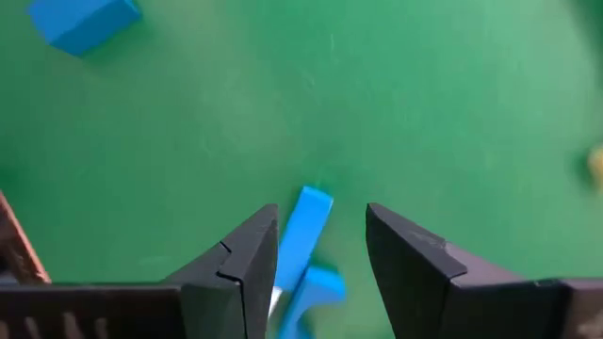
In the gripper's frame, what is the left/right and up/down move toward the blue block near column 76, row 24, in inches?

Left: 6.3 inches, then up: 2.9 inches.

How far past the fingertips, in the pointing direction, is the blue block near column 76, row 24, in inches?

About 5.1 inches.

